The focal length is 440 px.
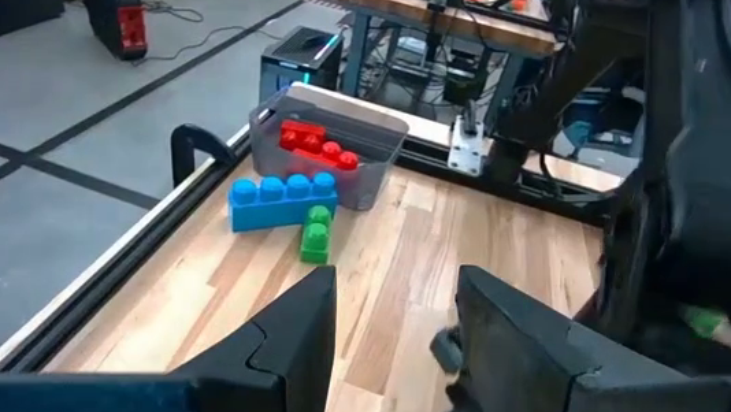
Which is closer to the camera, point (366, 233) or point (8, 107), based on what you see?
point (366, 233)

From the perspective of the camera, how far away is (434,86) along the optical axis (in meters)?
2.730

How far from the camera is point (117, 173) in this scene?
1868mm

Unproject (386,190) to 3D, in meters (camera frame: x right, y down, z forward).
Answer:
(0.030, -0.022, 0.639)

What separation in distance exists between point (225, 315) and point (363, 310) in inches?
5.50

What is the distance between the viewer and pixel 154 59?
2743 mm

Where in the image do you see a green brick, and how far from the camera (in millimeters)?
[315,236], 486 millimeters

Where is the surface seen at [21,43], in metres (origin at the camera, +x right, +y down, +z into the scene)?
(-2.053, -0.972, 2.607)

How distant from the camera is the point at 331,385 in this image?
39.5 cm

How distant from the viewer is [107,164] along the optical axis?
1.897 m

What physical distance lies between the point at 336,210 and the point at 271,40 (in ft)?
10.171

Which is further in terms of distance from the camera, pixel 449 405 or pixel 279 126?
pixel 279 126

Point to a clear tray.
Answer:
[373,181]

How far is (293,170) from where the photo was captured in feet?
1.908

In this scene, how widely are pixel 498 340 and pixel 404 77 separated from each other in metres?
2.692

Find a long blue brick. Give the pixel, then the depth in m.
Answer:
(284, 197), 0.521 m

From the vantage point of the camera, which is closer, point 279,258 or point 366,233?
point 279,258

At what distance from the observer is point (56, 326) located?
37.5 cm

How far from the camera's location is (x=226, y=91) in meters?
2.599

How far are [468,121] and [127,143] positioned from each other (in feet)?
5.913
